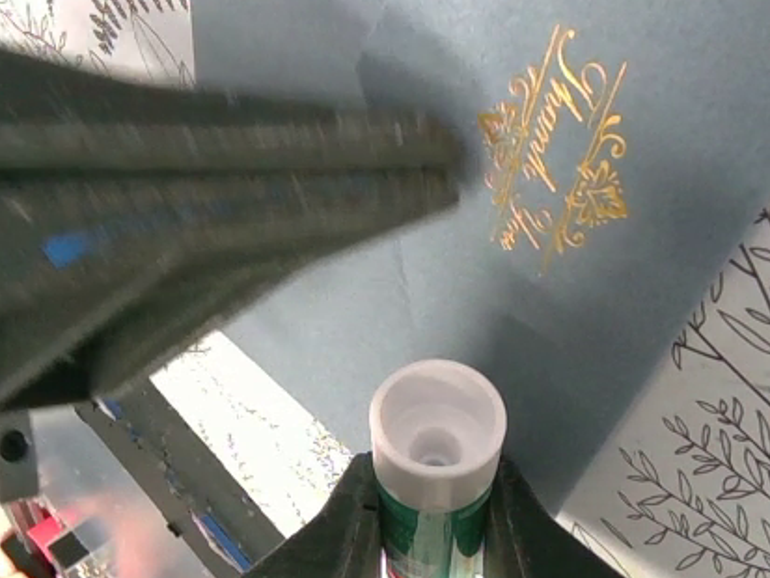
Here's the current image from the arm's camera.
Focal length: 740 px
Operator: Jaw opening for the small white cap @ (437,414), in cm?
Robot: About 1.9 centimetres.
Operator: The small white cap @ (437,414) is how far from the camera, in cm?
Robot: About 11.1 centimetres.
